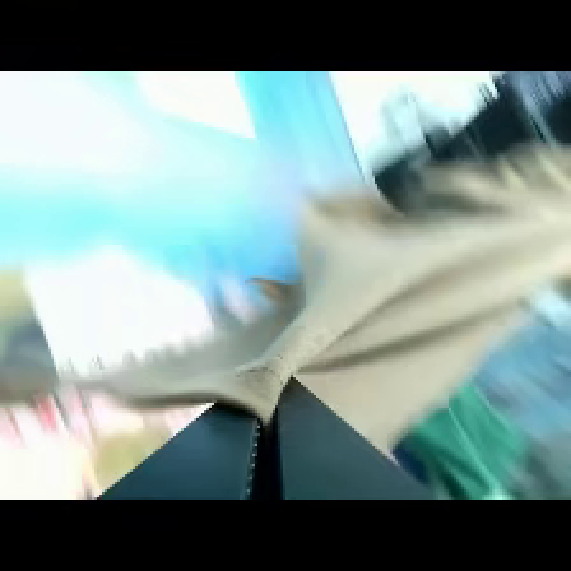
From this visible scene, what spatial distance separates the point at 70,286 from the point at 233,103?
49.0cm

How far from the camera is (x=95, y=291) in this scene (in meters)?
0.658

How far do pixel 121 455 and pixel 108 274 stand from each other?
198mm

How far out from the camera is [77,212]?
675mm

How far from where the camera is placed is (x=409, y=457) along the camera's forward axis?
961mm

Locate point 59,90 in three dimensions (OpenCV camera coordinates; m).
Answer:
(-0.237, -0.236, 0.703)

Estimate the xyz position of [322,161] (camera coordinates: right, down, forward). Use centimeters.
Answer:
(10.6, -25.2, 115.5)

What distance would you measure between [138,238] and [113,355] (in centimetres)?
15.6

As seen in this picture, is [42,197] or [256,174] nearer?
[42,197]

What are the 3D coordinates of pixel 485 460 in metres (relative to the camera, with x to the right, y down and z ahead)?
(0.337, 0.254, 0.940)

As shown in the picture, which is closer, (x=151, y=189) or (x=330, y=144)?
(x=151, y=189)

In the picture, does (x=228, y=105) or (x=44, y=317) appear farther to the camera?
(x=228, y=105)

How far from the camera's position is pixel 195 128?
88.0 centimetres

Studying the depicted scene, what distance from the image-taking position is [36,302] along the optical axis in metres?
0.600

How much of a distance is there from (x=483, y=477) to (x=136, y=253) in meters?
0.609

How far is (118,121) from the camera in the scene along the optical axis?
0.765 m

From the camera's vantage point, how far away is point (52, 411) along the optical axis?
22.61 inches

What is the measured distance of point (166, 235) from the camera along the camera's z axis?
76.6 centimetres

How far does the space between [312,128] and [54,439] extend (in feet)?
2.643

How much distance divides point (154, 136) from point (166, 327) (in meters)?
0.266

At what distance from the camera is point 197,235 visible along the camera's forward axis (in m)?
0.810
